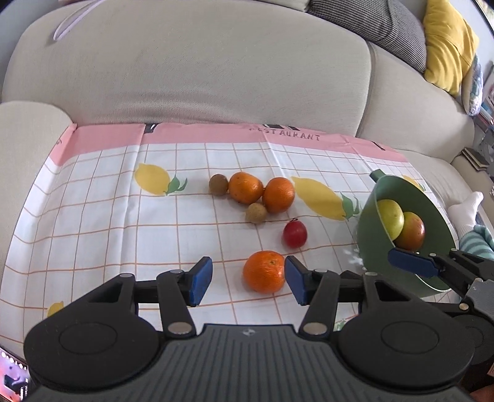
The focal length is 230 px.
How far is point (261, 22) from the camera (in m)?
0.387
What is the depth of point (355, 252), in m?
0.304
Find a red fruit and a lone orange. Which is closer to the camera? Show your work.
Red fruit: at (295, 233), depth ~ 27.7 cm
Lone orange: at (264, 271), depth ~ 22.5 cm
Compare the depths: 22.5 < 27.7
Closer: lone orange
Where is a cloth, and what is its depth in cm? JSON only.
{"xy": [93, 216], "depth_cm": 25.7}
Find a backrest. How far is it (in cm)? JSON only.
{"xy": [185, 62], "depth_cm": 39.4}
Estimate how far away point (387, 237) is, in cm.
22.3
